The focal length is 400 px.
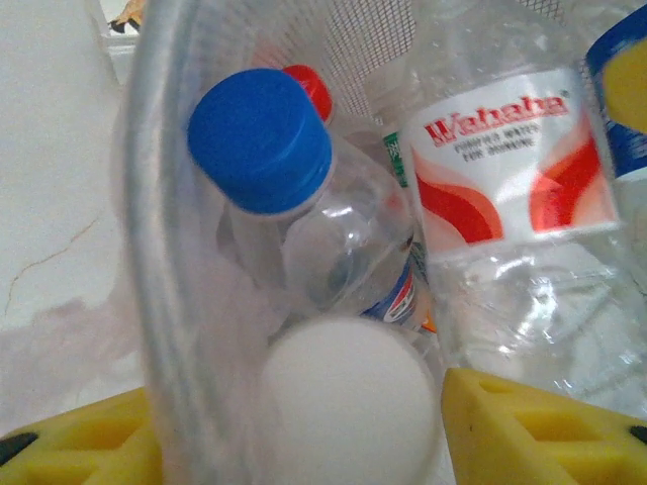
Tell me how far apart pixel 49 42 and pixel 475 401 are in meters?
0.41

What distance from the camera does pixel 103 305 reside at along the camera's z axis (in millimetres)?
301

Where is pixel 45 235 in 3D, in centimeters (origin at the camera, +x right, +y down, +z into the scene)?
(-21.0, -0.5, 29.7)

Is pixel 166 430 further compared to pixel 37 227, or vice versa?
pixel 37 227

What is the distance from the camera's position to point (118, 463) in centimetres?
5.6

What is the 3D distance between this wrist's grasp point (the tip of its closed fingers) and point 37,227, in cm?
30.1

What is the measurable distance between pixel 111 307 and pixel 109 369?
0.149 ft

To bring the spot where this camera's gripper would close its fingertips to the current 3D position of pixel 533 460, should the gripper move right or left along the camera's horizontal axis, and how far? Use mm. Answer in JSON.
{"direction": "right", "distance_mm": 28}

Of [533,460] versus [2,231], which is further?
[2,231]

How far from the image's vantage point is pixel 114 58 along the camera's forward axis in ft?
1.13

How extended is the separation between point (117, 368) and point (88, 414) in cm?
25.9

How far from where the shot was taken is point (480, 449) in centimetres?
7.2

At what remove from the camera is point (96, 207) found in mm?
313

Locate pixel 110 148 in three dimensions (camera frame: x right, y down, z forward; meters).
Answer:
(-0.176, -0.078, 0.326)

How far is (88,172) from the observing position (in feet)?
1.04

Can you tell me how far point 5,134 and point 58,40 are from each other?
3.67 inches

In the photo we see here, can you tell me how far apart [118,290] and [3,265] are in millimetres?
79

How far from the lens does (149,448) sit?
0.06 meters

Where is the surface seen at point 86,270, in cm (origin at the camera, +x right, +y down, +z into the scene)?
(-18.2, 2.2, 30.2)

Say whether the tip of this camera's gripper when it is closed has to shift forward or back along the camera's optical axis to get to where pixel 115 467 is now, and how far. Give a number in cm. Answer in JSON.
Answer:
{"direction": "back", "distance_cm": 3.8}

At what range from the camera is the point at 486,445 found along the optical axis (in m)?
0.07

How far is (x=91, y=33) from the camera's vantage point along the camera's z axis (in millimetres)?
341

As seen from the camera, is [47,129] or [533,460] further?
[47,129]

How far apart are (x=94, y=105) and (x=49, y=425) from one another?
13.11 inches

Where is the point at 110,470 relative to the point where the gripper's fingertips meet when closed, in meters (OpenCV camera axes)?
(-0.031, -0.003, -0.039)
